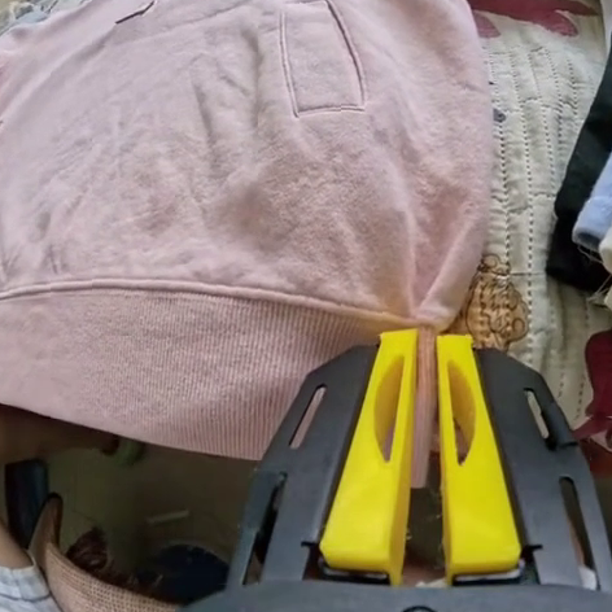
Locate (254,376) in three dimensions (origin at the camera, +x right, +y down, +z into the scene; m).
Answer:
(-0.033, 0.043, 0.230)

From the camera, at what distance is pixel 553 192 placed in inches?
9.06

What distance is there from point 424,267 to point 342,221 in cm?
6.6

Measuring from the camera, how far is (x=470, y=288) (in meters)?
0.247

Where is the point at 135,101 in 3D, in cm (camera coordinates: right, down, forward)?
(-21.3, -23.4, 38.8)

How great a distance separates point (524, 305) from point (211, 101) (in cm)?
33.4

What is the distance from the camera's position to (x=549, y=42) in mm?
287

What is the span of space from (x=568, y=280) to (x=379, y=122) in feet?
0.597

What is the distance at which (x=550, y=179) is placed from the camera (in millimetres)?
234

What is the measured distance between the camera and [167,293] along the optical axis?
0.853ft

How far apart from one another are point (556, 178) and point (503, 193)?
46mm

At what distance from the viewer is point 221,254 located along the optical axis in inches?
10.21

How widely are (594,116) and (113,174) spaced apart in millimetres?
438

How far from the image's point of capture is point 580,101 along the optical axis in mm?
247

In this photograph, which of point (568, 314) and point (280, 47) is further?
point (280, 47)

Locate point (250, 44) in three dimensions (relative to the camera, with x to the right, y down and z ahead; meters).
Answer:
(-0.076, -0.269, 0.341)

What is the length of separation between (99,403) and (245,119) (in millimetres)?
251

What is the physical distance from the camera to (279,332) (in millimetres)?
231

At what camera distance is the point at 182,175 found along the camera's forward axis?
308mm
